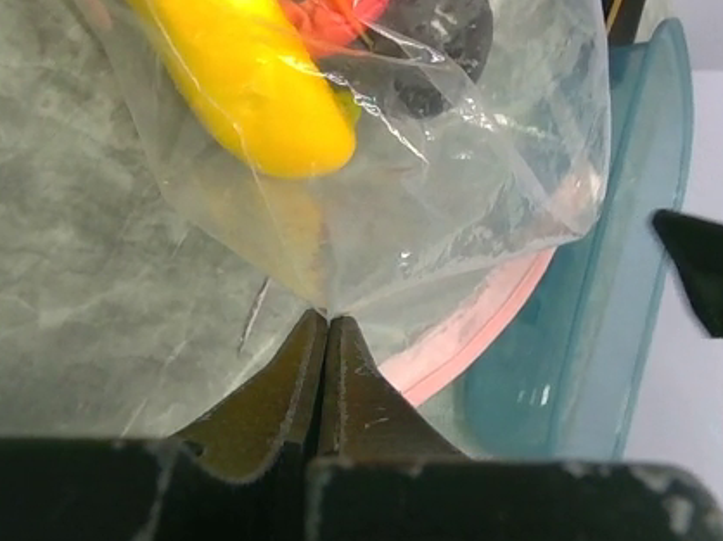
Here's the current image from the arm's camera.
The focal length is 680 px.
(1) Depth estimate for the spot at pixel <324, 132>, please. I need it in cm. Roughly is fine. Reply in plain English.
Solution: From where the picture was taken, the spot at pixel <324, 132> is about 19 centimetres away.
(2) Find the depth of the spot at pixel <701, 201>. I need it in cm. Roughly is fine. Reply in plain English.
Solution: The spot at pixel <701, 201> has a depth from the camera of 85 centimetres.
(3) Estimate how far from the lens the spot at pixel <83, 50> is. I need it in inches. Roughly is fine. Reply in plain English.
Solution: The spot at pixel <83, 50> sits 7 inches from the camera.
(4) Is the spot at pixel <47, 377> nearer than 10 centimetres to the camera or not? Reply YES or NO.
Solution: NO
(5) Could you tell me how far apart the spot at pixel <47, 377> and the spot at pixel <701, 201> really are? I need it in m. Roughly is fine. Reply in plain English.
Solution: A straight line from the spot at pixel <47, 377> to the spot at pixel <701, 201> would be 0.84 metres long.
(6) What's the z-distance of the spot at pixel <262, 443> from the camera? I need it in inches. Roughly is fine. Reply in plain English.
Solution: The camera is separated from the spot at pixel <262, 443> by 3 inches.
